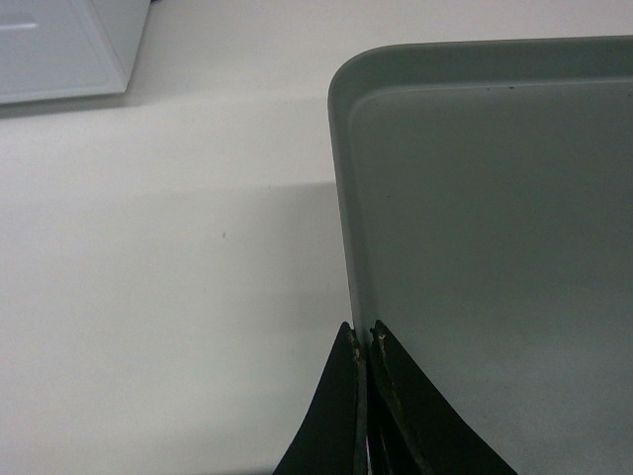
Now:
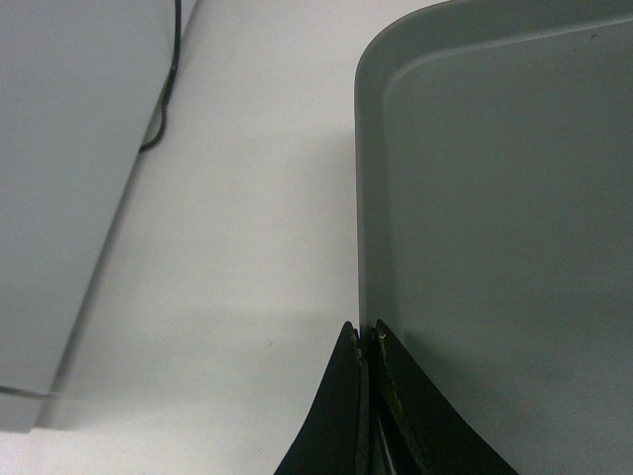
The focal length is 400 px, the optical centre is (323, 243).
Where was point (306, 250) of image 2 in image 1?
[259, 38]
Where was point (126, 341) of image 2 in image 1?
[158, 78]
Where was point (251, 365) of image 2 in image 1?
[239, 77]
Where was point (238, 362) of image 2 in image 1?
[232, 77]
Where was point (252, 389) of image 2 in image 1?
[242, 83]
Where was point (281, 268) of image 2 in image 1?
[246, 46]
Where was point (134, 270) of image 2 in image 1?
[151, 54]
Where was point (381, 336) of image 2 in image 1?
on the gripper
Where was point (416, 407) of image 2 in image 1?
on the gripper
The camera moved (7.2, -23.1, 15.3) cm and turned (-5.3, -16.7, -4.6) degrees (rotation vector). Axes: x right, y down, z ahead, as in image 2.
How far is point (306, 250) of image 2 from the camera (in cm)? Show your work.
Match in image 1: (259, 38)
Lens distortion: small
Without the rotation = (259, 38) rotated by (5.3, 16.7, 4.6) degrees = (395, -12)
Shift in y = -12 - 250 = -262 px
Pixels from centre = -12 - 243 = -255 px
Depth = (focal length × move down - pixels from centre × move ahead) / shift = (400 × (-23.1) - (-255) × 15.3) / (-262) = (-9240 - (-3901.5)) / (-262) = -5338.5 / (-262) = 20.4 cm
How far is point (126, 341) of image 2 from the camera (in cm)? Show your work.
Match in image 1: (158, 78)
Lens distortion: small
Without the rotation = (158, 78) rotated by (5.3, 16.7, 4.6) degrees = (293, 38)
Shift in y = 38 - 341 = -303 px
Pixels from centre = 38 - 243 = -205 px
Depth = (focal length × move down - pixels from centre × move ahead) / shift = (400 × (-23.1) - (-205) × 15.3) / (-303) = (-9240 - (-3136.5)) / (-303) = -6103.5 / (-303) = 20.1 cm
